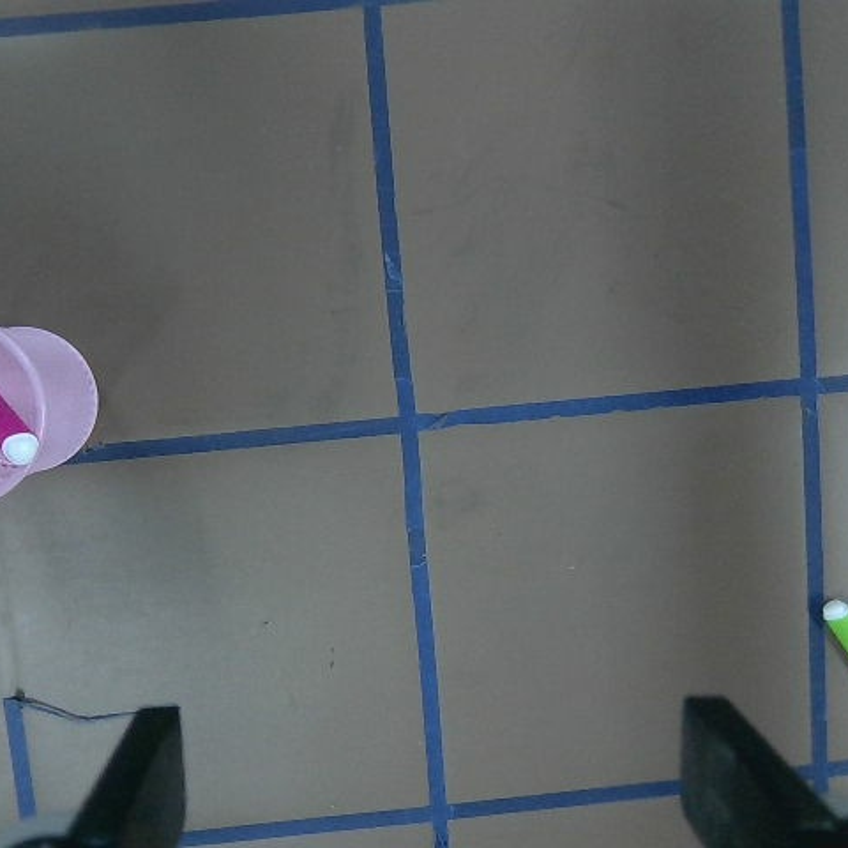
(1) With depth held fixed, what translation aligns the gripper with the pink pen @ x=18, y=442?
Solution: left by 0.164 m, up by 0.027 m
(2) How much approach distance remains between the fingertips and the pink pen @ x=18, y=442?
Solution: about 0.202 m
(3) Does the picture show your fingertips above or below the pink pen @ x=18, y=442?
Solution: below
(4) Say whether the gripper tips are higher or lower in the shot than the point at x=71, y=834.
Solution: higher
